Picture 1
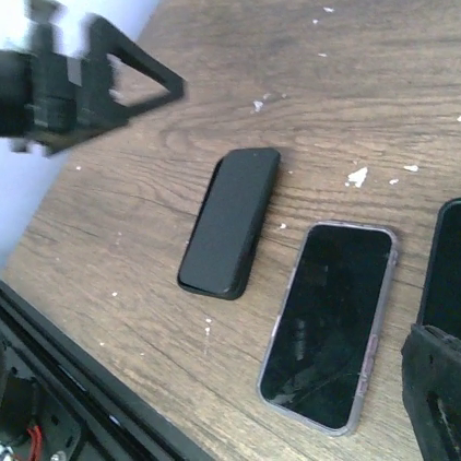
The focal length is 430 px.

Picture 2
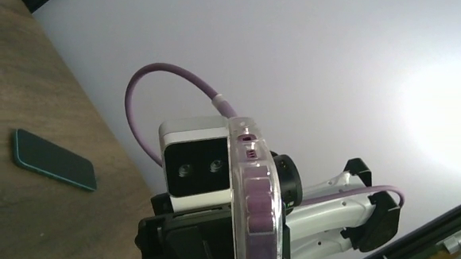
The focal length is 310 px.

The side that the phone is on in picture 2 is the left.
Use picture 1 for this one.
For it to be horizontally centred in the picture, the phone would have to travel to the left.
